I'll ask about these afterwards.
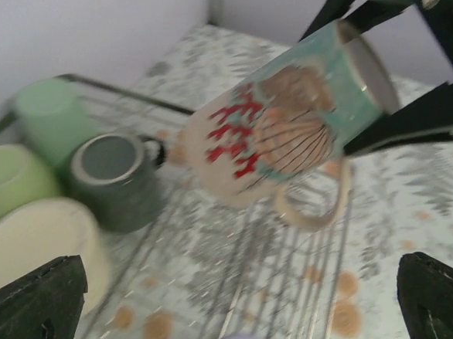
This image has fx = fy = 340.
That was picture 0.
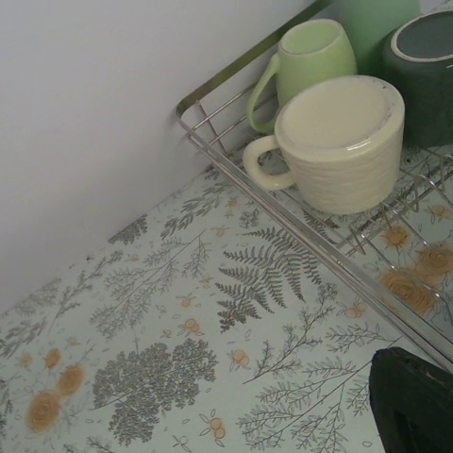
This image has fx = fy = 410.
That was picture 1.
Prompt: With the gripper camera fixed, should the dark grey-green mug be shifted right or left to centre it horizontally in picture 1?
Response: Left

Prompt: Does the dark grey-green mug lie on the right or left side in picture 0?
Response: Left

